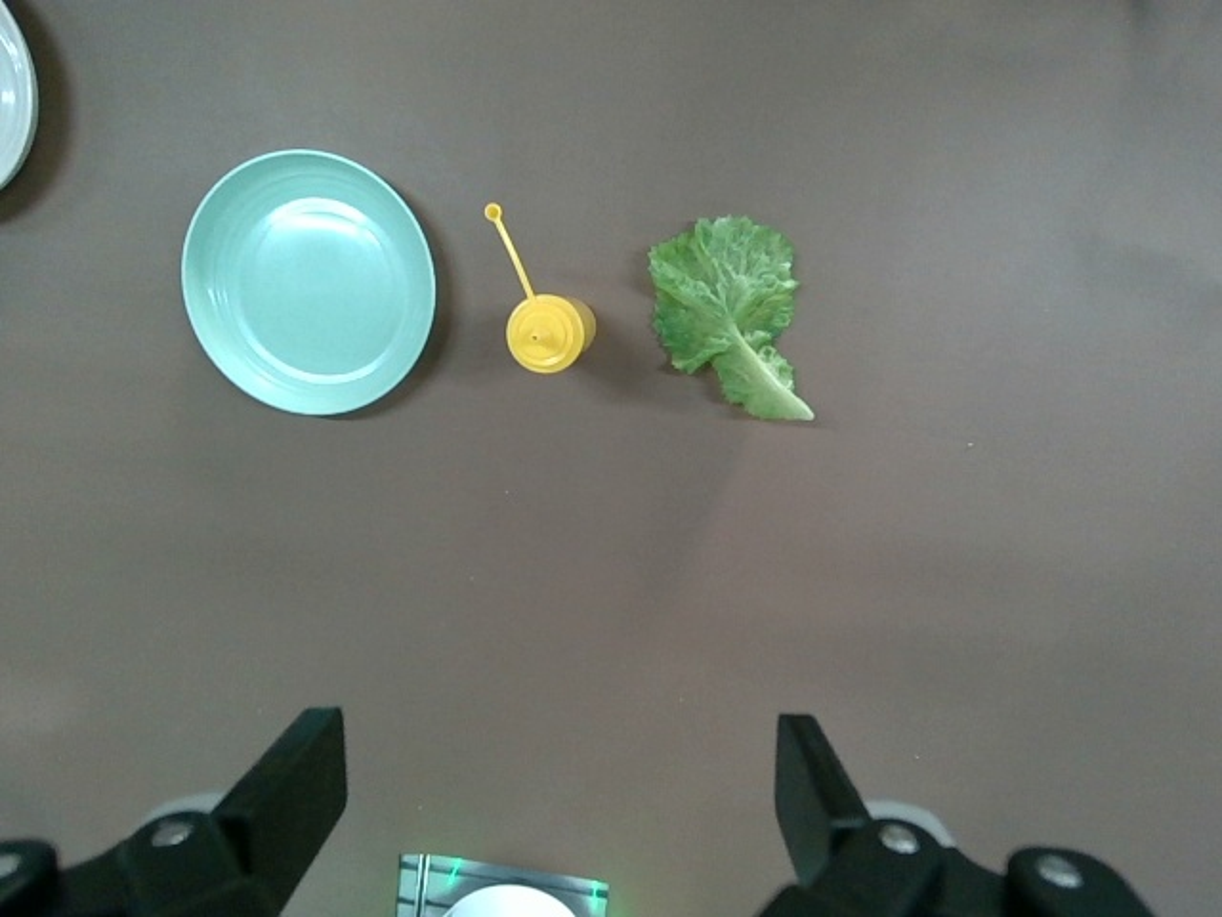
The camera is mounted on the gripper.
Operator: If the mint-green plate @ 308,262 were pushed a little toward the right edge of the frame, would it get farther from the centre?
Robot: no
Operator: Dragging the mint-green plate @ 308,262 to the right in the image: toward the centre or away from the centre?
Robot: toward the centre
